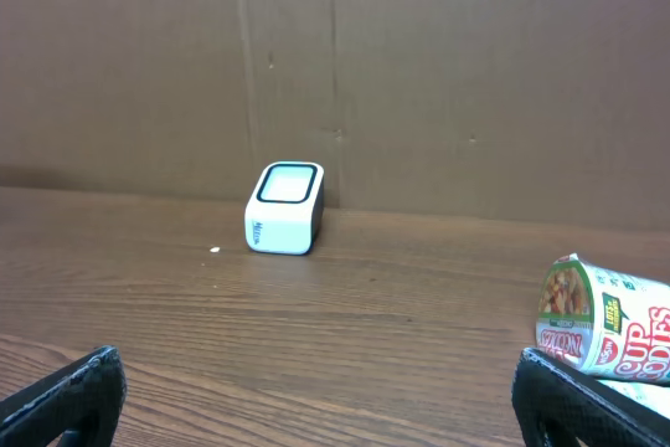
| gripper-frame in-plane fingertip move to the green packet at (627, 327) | 0.212 metres right, 0.108 metres down |
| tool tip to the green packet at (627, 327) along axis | 0.149 metres |
